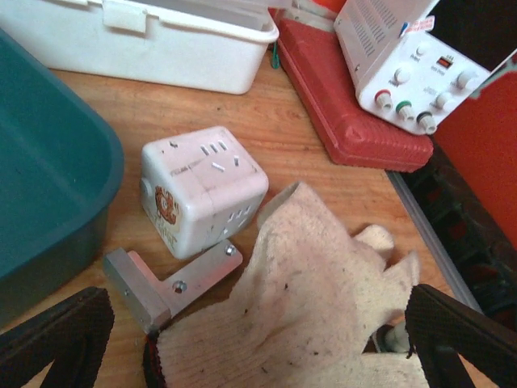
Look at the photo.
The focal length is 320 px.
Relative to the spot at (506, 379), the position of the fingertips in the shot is higher.
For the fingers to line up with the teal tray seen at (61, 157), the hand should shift 0.124m to the left.
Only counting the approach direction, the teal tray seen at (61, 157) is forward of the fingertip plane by 0.111m.
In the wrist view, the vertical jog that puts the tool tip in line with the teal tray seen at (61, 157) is 0.004m up.
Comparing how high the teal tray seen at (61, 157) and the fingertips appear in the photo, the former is higher.
